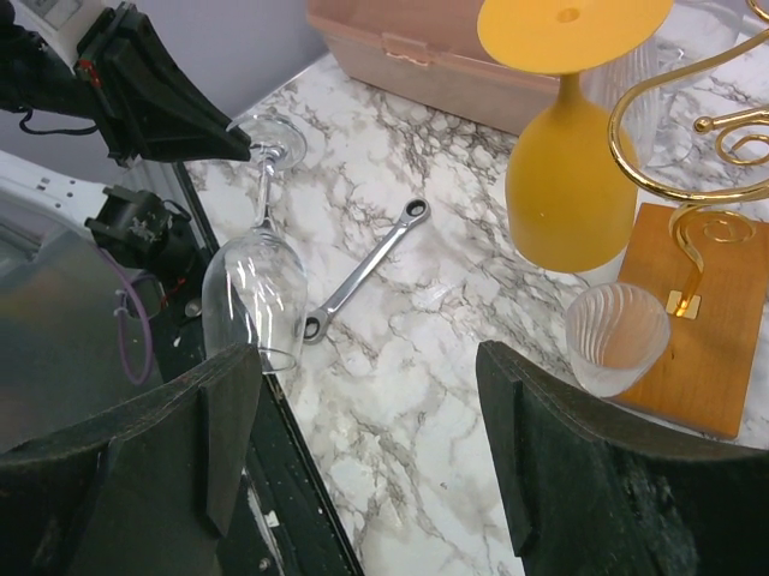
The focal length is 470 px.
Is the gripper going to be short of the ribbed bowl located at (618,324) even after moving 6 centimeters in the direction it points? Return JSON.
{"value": true}
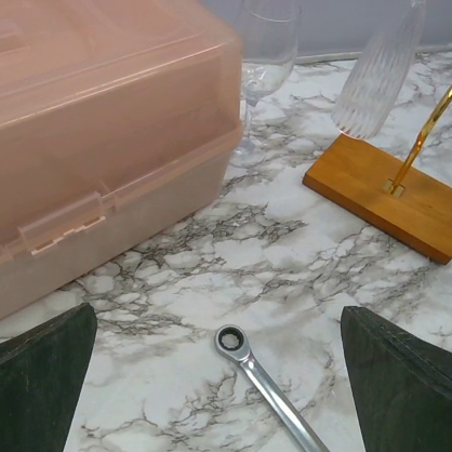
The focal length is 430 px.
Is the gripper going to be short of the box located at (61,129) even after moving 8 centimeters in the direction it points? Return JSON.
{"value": true}
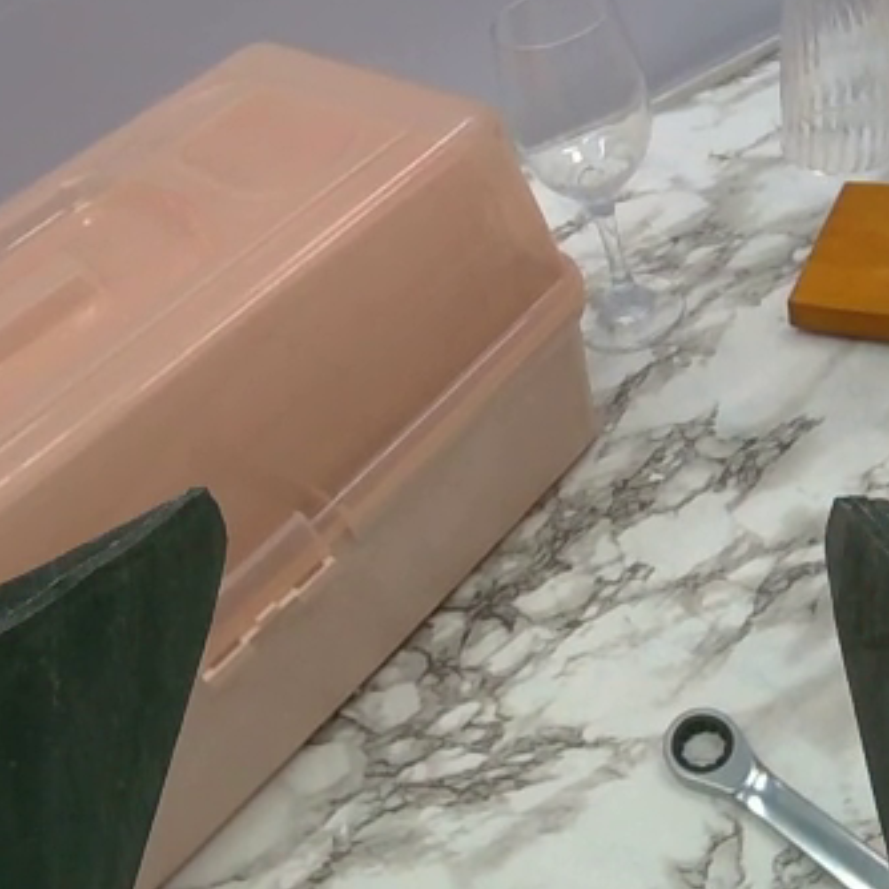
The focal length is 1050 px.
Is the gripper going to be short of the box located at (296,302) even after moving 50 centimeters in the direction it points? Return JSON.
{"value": false}
